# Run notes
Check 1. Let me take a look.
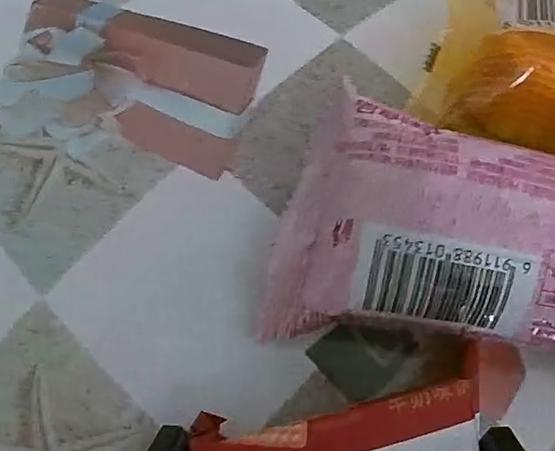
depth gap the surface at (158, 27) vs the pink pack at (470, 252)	6.0 centimetres
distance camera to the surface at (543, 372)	13.0 centimetres
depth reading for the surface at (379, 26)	17.0 centimetres
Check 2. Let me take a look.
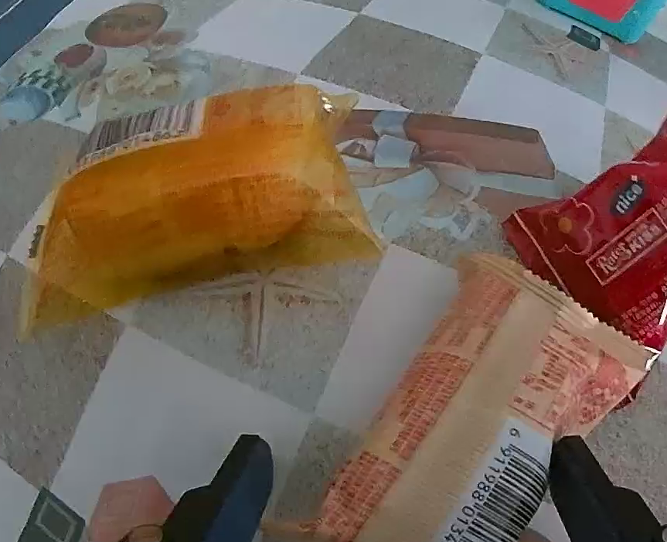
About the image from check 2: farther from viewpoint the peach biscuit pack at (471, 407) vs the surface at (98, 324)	the surface at (98, 324)
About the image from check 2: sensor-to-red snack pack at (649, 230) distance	11.3 centimetres
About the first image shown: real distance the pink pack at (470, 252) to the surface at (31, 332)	11.1 centimetres
